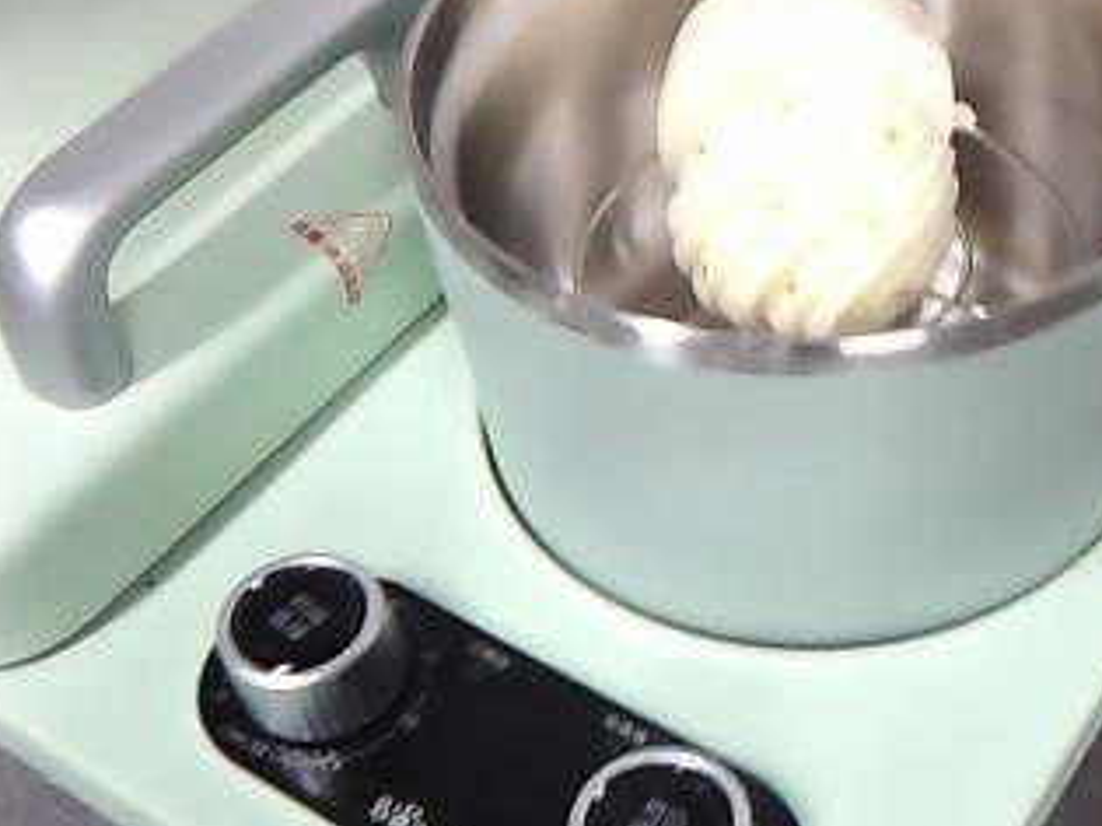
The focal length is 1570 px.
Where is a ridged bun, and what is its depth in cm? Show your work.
Pixel: (806, 152)
Endpoints: (660, 128), (958, 173)
Apparent size = √((958 − 660)² + (173 − 128)²) = 301 px
Physical size ≈ 6.2 cm
Distance = focal length × physical size ÷ apparent size = 1570 × 6.2 ÷ 301 = 32.3 cm
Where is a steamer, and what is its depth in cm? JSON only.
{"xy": [806, 498], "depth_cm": 28.4}
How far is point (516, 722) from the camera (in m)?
0.313
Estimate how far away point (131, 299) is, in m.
0.329
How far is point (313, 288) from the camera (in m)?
0.351
